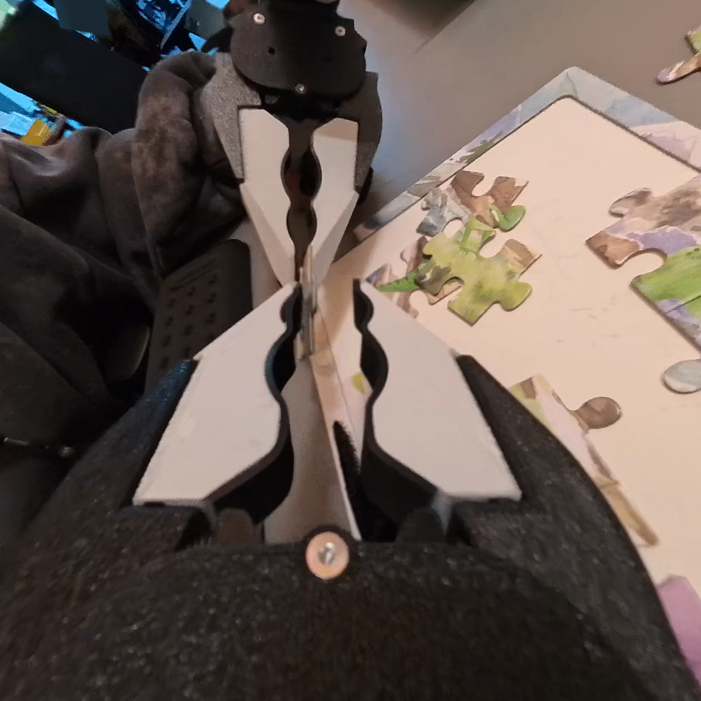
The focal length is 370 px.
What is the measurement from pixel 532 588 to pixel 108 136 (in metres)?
0.546

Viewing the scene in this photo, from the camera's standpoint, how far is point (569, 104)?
199mm

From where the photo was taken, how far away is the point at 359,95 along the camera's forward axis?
0.626 ft

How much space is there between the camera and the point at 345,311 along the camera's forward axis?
9.26 inches

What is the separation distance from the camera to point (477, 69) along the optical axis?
0.248 meters

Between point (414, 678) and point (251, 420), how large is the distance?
4.9 cm

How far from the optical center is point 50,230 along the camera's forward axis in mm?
353

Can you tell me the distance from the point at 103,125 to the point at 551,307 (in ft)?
3.940

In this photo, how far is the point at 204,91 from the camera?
0.274 m

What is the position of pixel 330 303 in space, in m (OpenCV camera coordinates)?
(-0.014, -0.034, 0.246)

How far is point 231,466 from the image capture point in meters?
0.069

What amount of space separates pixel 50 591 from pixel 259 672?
33 mm

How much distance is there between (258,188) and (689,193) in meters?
0.188

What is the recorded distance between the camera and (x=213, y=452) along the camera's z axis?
0.071 metres

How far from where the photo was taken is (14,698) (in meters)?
0.041

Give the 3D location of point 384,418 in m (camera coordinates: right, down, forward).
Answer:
(0.007, 0.014, 0.080)

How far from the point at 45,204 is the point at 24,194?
18 millimetres

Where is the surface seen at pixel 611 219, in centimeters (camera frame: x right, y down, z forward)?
(11.7, -6.1, 16.8)
